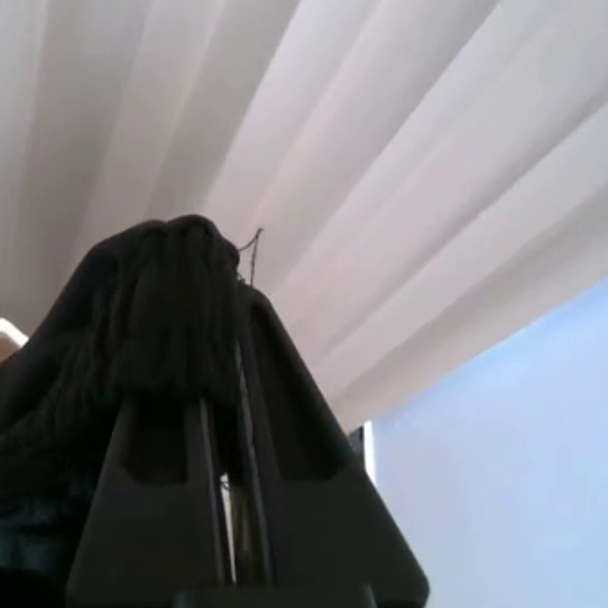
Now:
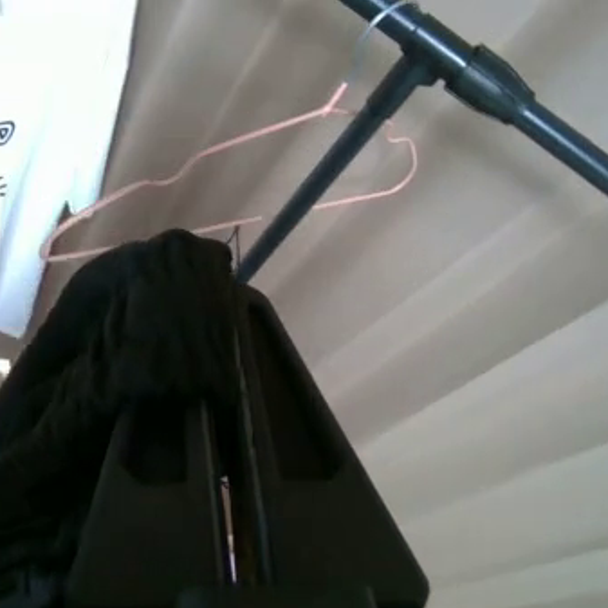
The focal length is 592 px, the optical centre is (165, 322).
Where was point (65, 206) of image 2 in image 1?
out of view
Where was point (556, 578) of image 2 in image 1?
[434, 295]
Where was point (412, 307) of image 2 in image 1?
[162, 30]
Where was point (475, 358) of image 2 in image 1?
[251, 67]
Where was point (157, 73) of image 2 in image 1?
out of view
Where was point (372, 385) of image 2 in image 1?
[176, 150]
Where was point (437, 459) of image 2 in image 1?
[273, 209]
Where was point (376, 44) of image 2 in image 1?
out of view
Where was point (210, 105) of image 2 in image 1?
out of view
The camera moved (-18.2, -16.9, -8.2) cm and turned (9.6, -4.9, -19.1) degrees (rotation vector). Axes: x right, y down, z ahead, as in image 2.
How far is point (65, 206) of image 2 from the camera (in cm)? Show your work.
In image 1: out of view, so can't triangulate
Estimated depth: about 89.3 cm
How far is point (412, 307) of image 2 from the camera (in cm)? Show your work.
In image 1: (162, 30)
Lens distortion: small
Corrected for the turn = (162, 30) rotated by (-9.6, 4.9, 19.1) degrees = (285, 163)
Parallax in y = 163 - 307 = -144 px
Pixels from centre = 163 - 322 = -159 px
Depth = (focal length * move down - pixels from centre * move ahead) / parallax = (592 * (-16.9) - (-159) * (-8.2)) / (-144) = (-10004.8 - 1303.8) / (-144) = -11308.6 / (-144) = 78.5 cm
